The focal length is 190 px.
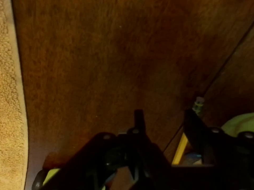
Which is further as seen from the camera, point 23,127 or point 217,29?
point 23,127

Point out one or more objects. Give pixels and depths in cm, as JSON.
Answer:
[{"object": "yellow pencil", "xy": [181, 148], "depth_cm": 20.1}]

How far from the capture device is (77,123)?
20.4cm

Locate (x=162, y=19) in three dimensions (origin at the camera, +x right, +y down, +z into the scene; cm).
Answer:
(2.5, -5.3, 13.5)

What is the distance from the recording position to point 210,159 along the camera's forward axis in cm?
10.6

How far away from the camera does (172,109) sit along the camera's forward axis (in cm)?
18.0

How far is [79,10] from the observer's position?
0.138 m

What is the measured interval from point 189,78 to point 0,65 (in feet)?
0.523

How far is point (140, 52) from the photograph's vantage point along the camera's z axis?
5.95 inches

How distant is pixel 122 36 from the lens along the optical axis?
14.5 cm

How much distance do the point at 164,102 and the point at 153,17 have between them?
0.076 metres

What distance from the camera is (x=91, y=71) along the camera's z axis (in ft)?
0.545

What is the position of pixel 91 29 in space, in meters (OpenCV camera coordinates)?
(-0.027, -0.049, 0.145)

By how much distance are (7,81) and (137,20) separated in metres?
0.128

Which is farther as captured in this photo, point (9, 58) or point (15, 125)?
point (15, 125)

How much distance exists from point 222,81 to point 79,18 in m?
0.122

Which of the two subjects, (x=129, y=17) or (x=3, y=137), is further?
(x=3, y=137)

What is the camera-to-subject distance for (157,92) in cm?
17.1
